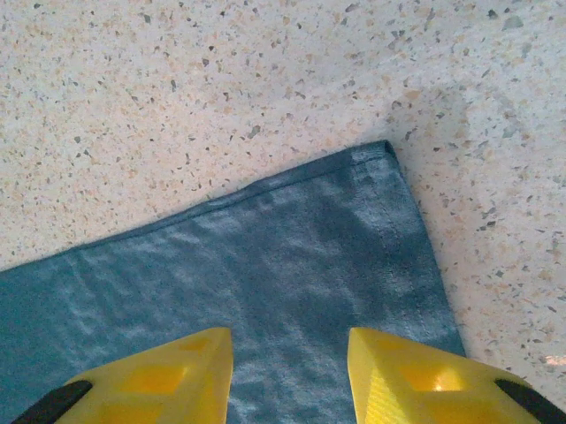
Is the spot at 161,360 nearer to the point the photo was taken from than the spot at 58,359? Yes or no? Yes
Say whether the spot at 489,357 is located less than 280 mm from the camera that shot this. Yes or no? Yes
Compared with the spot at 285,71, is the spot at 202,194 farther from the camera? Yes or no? Yes
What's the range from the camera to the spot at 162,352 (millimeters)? 75 mm
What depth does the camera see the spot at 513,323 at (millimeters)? 136 mm
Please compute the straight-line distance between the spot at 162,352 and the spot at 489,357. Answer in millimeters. 134 mm
